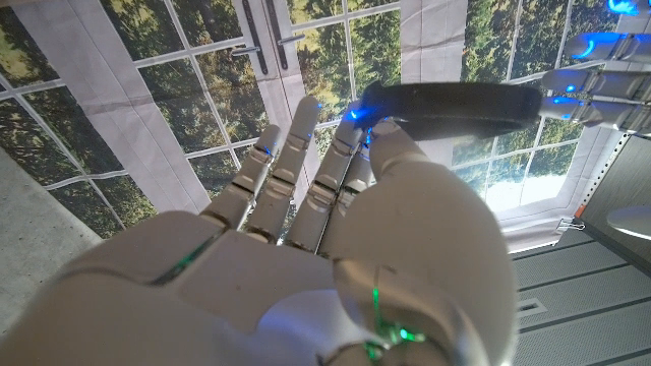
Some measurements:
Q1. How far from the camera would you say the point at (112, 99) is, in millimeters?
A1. about 492 mm

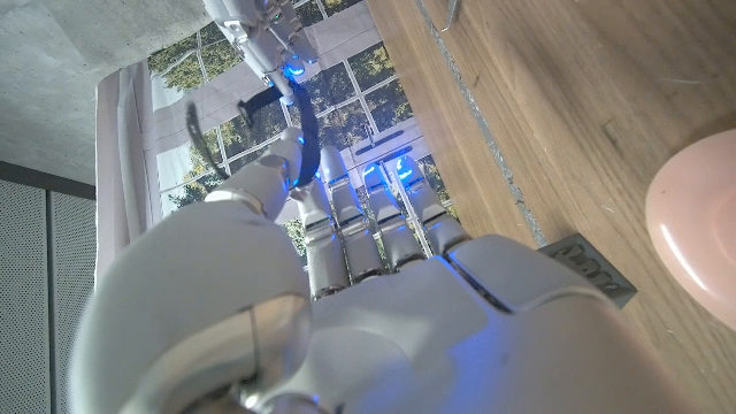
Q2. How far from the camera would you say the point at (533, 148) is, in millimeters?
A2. about 243 mm

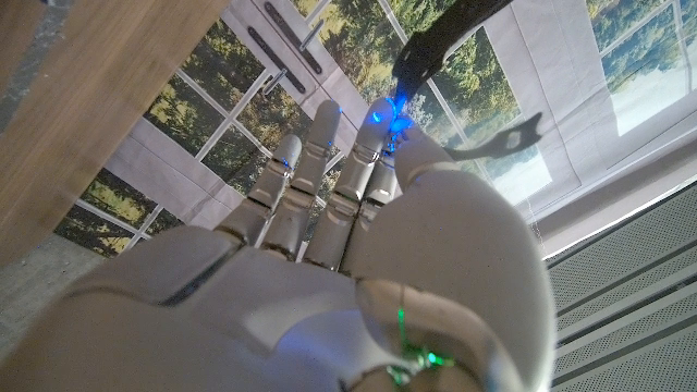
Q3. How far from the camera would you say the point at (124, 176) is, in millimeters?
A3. about 512 mm

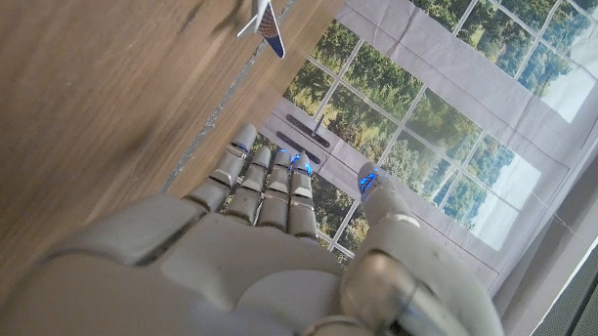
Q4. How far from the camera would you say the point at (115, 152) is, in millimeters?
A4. about 163 mm

